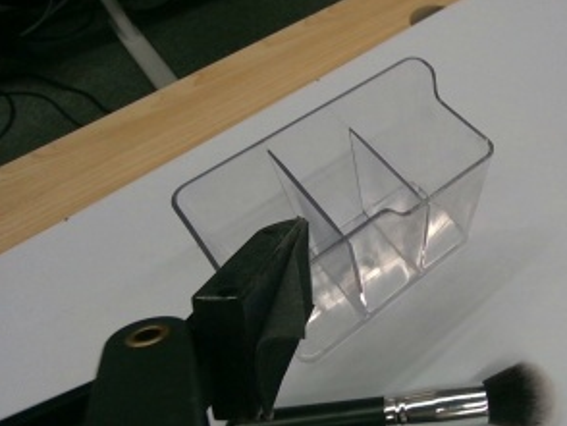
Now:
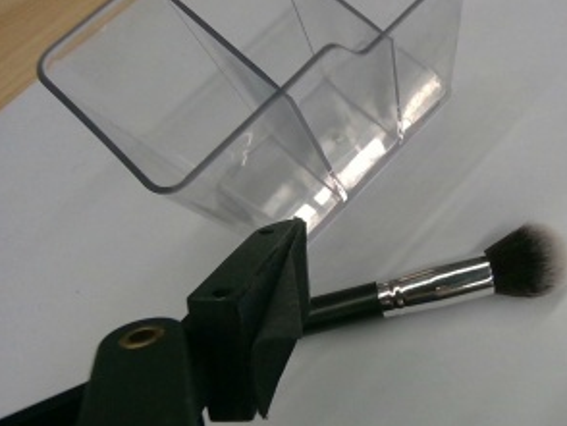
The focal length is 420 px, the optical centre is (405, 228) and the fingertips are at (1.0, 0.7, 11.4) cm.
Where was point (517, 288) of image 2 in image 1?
[509, 420]
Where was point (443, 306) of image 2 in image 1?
out of view
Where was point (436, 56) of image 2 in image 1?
[460, 213]
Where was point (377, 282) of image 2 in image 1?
[384, 396]
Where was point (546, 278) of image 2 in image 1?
[536, 415]
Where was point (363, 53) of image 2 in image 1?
[406, 214]
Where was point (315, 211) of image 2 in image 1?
[339, 324]
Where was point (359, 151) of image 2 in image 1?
[386, 278]
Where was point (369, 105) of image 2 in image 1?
[402, 246]
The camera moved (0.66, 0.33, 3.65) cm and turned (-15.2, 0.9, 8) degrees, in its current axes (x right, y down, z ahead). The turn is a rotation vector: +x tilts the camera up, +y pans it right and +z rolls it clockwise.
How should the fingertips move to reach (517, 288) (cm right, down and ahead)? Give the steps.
In image 1: (509, 420)
Lens distortion: small
With the camera's turn undone = (509, 420) rotated by (15.2, -0.9, -8) degrees = (511, 283)
Disparity in x = 511 - 517 = -6 px, too small to triangulate
Estimated depth ~ 18.4 cm
Right of the camera = (x - centre x) * depth / focal length = (517 - 405) * 18.4 / 420 = 4.9 cm
Down from the camera = (y - centre y) * depth / focal length = (288 - 228) * 18.4 / 420 = 2.6 cm
From the fingertips = (right, down, depth) - fingertips = (4.9, 2.6, 18.4) - (1.0, 0.7, 11.4) = (3.9, 1.9, 7.0) cm
Would closing now pinch that exact spot? no
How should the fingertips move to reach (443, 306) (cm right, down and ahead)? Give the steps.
In image 1: out of view, so can't triangulate
Estimated depth ~ 19.7 cm
Right of the camera = (x - centre x) * depth / focal length = (443 - 405) * 19.7 / 420 = 1.8 cm
Down from the camera = (y - centre y) * depth / focal length = (306 - 228) * 19.7 / 420 = 3.7 cm
From the fingertips = (right, down, depth) - fingertips = (1.8, 3.7, 19.7) - (1.0, 0.7, 11.4) = (0.8, 3.0, 8.3) cm
Would closing now pinch that exact spot? no
